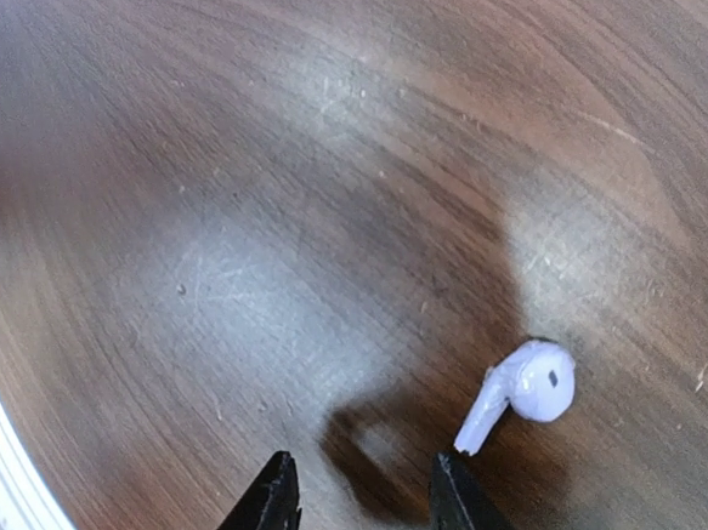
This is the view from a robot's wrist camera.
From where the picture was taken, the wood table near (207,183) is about 0.116m away.
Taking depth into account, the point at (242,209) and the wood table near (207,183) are 0.016m apart.
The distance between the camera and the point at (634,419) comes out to 0.079m.
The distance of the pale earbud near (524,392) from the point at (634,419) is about 0.032m.
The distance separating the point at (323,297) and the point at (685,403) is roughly 0.098m.
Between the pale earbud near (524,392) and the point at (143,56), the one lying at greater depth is the point at (143,56).
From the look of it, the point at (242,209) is 0.112m from the camera.
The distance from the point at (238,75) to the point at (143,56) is 0.051m.
